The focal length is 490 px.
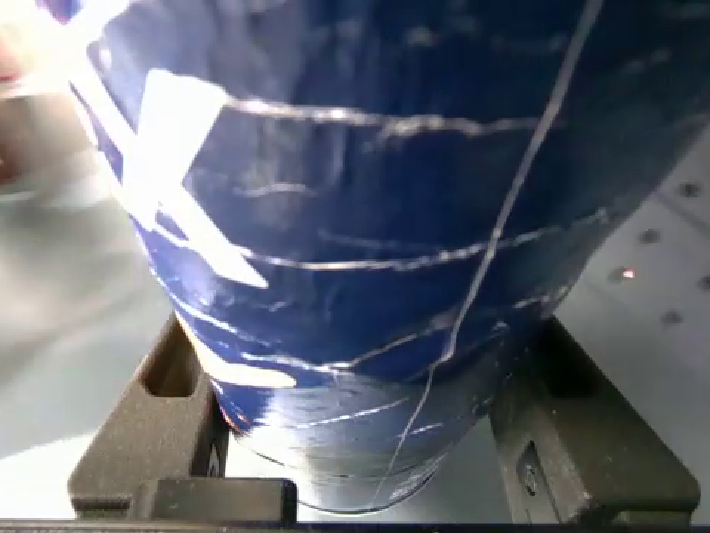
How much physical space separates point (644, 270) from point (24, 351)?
0.907 ft

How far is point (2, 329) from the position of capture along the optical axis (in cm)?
22.8

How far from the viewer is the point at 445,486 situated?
190mm

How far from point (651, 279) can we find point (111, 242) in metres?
0.264

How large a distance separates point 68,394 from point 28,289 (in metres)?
0.072

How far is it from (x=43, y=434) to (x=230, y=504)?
18.0cm

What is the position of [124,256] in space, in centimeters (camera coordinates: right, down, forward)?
(-12.8, -0.5, 25.9)

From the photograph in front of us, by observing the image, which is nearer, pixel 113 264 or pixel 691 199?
pixel 691 199

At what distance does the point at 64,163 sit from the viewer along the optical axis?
0.305 meters

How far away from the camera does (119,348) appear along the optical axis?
223 millimetres

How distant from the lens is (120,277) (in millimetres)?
249

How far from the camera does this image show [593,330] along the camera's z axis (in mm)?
230

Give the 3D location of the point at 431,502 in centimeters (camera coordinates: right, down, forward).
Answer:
(2.9, 9.1, 18.6)

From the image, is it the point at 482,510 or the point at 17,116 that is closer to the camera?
the point at 482,510

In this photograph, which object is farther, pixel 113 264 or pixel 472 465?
pixel 113 264

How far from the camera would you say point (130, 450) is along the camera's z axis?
7.4 centimetres

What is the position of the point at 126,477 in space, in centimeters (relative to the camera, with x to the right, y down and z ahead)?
(-3.4, 3.2, 7.0)

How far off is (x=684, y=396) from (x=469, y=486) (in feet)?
0.321

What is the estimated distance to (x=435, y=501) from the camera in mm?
187

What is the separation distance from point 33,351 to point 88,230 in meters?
0.079

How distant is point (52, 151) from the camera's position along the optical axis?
310 millimetres
